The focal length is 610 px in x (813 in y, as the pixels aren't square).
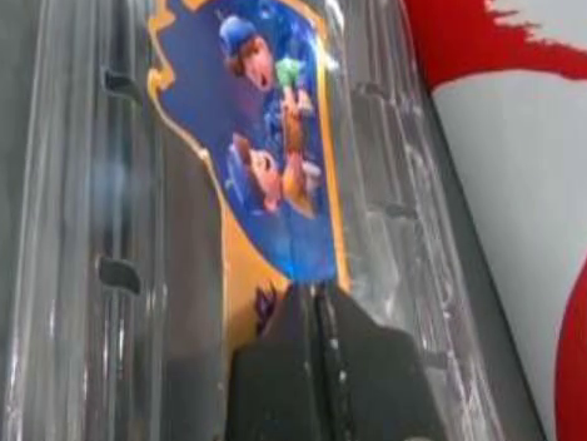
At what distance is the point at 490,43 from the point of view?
0.304 metres

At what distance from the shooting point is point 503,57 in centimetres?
29.8

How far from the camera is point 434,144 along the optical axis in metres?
0.318

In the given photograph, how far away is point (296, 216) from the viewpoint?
165mm

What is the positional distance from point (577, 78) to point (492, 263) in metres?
0.072

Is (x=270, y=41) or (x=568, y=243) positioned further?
(x=568, y=243)

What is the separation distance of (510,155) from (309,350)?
19.6 centimetres

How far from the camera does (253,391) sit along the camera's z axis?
4.52 inches

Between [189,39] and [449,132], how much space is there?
0.605 feet

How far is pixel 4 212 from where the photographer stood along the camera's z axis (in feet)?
0.391

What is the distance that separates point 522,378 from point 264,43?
0.176 metres

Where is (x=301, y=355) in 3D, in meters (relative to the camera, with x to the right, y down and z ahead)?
(0.001, 0.020, 0.122)

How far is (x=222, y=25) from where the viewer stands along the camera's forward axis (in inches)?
7.05

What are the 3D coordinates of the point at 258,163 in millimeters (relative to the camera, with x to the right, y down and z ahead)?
(-10, -11, 166)

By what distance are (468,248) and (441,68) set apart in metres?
0.076

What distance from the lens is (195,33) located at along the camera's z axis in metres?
0.175

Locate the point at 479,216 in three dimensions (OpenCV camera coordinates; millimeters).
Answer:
(90, -1, 304)

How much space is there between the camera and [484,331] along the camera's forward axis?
0.277 m

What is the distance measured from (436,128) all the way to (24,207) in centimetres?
24.1
